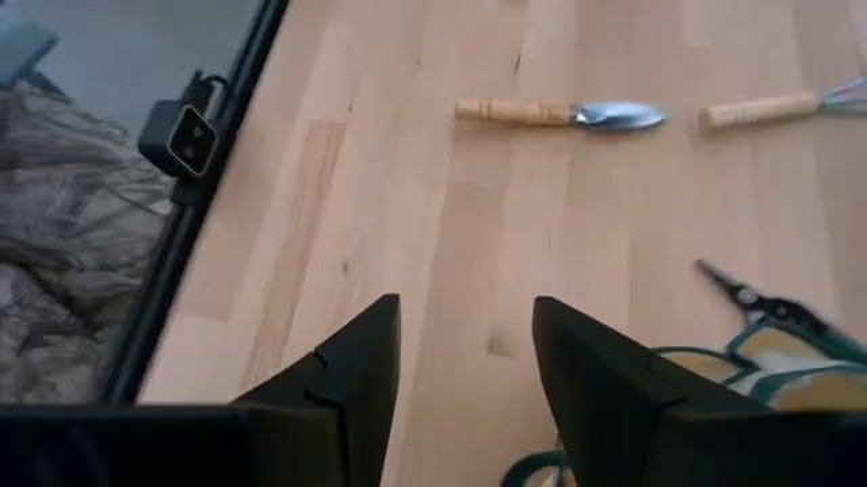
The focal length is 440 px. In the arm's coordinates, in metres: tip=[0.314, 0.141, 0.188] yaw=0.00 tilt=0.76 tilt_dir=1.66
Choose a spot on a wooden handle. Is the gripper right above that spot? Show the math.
Wooden handle: pixel (795, 106)
Where the gripper would land: (472, 386)
Error right in the image ≈ 0.263 m
Error up in the image ≈ 0.211 m
Image right, in the arm's axes = (cos(yaw), sin(yaw)) = (cos(0.00), sin(0.00)) = (1.000, 0.000)
Image up, in the arm's axes = (-sin(yaw), cos(yaw)) = (0.000, 1.000)
Move = error right × image right + error up × image up = 0.263 × (1.000, 0.000) + 0.211 × (0.000, 1.000) = (0.263, 0.211) m
Target = tip + move = (0.314, 0.141) + (0.263, 0.211) = (0.577, 0.352) m
Length of the move = √(0.263² + 0.211²) = 0.337 m
Lined up (within 0.02 m)? 0.337 ≥ 0.02, so no
